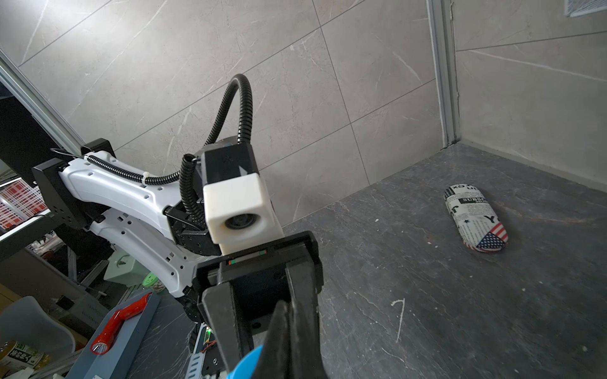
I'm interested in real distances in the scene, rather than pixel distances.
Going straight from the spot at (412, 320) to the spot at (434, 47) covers 24.9 inches.
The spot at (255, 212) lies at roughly 4.5 inches from the camera.
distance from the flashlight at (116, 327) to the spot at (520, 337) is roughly 35.5 inches
